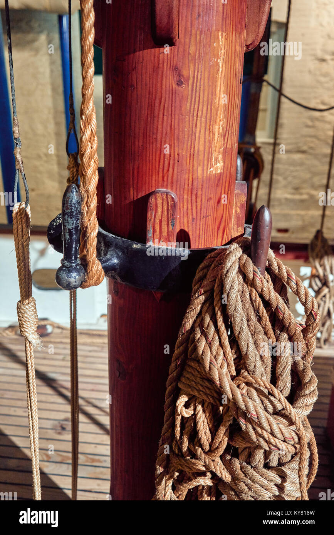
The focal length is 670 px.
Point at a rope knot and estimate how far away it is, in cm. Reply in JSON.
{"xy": [29, 321], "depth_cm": 137.3}
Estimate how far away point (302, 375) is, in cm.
124.8
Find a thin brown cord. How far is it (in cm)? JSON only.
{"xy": [27, 328], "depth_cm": 136.7}
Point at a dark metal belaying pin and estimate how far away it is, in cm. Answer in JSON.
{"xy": [70, 241], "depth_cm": 120.9}
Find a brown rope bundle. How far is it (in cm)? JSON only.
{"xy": [240, 388], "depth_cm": 122.3}
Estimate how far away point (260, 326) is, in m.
1.24
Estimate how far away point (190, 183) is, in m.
1.30
